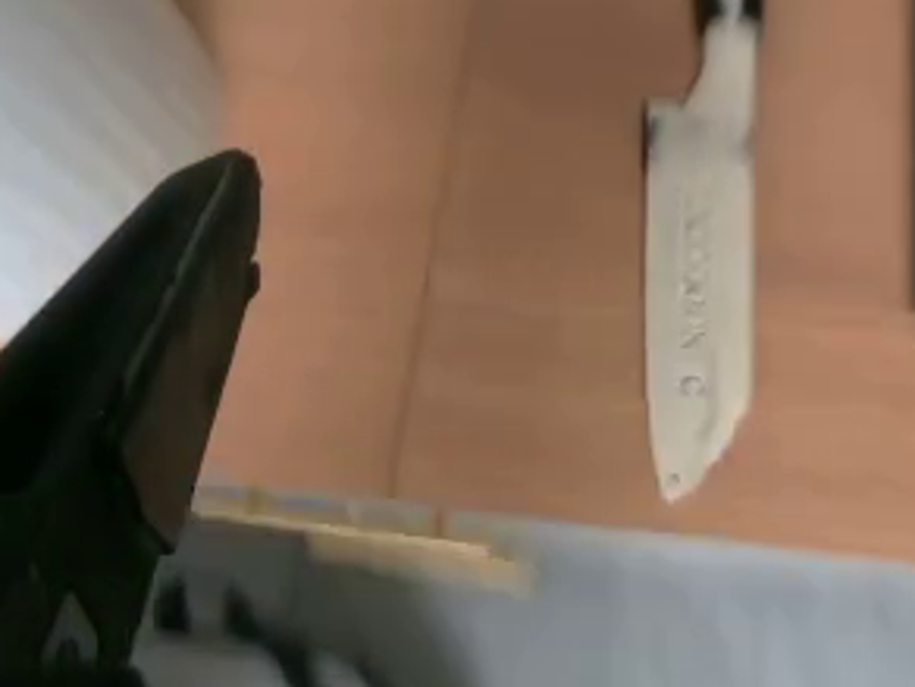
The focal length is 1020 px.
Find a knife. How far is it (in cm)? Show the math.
Pixel: (700, 127)
Edge pixels: (647, 182), (751, 185)
Size in the image = √((751 - 647)² + (185 - 182)²) = 104 px
Real size ≈ 4.3 cm
Distance = focal length · real size / size in the image = 1020 · 4.3 / 104 = 42.2 cm
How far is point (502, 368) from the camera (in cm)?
41.4
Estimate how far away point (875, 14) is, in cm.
47.7
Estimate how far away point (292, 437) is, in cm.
40.4
